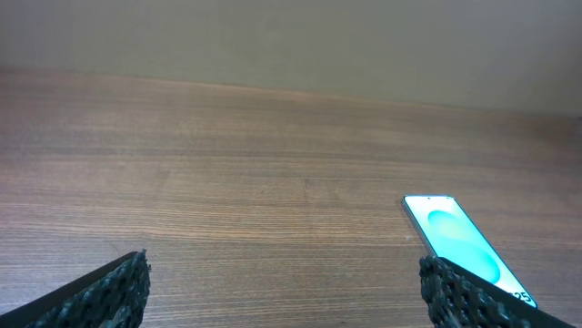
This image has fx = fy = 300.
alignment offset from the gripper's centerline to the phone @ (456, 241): 17.4 cm right / 13.7 cm down
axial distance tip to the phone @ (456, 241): 17.1 cm
